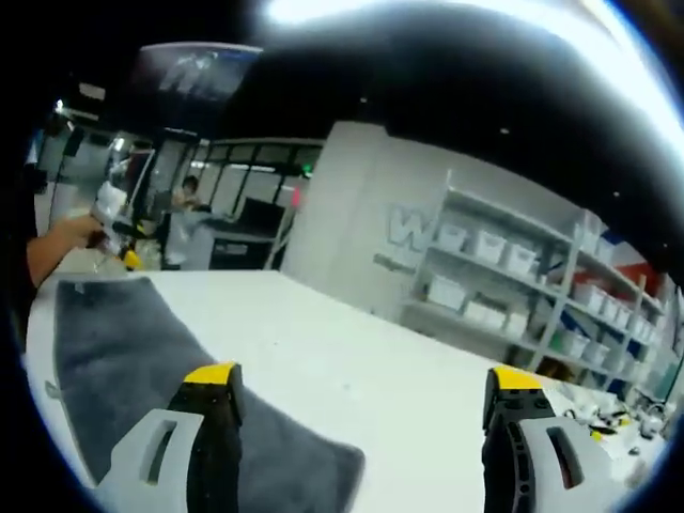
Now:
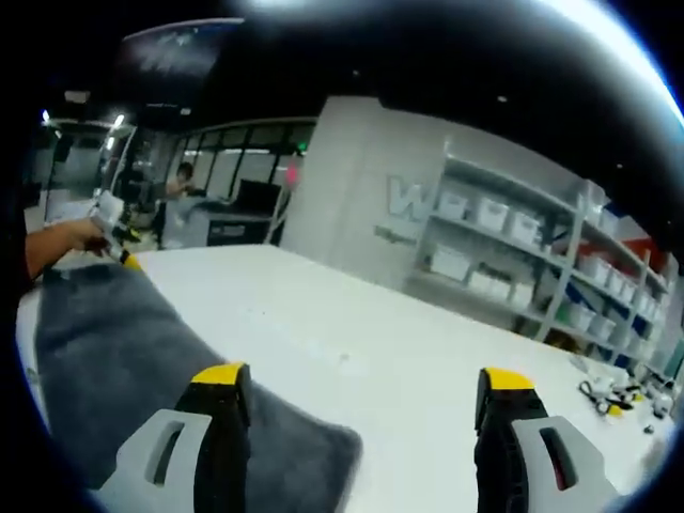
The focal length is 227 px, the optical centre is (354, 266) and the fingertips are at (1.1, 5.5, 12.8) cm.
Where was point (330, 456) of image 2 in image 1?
[333, 470]
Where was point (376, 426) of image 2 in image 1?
[379, 448]
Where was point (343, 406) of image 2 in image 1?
[349, 429]
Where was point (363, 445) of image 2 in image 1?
[366, 460]
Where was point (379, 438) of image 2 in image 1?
[383, 457]
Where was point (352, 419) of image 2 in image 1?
[355, 439]
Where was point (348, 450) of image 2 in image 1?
[351, 464]
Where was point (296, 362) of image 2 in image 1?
[305, 389]
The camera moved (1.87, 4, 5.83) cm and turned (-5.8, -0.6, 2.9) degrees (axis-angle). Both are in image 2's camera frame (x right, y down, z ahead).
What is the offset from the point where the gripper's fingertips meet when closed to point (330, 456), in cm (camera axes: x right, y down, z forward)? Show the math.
In image 1: (333, 470)
Lens distortion: too large to triangulate
Depth by eye: about 18.1 cm
Right of the camera: about -2.6 cm
Down from the camera: about 20.8 cm
From the fingertips = (right, down, depth) - fingertips = (-2.6, 20.8, 18.1) - (1.1, 5.5, 12.8) = (-3.7, 15.3, 5.3) cm
Is that point where the fingertips would close? no
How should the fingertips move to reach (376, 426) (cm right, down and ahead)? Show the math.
In image 1: (379, 448)
Lens distortion: too large to triangulate
Depth by eye: about 24.9 cm
Right of the camera: about 2.9 cm
Down from the camera: about 21.7 cm
From the fingertips = (right, down, depth) - fingertips = (2.9, 21.7, 24.9) - (1.1, 5.5, 12.8) = (1.8, 16.2, 12.1) cm
Is that point where the fingertips would close? no
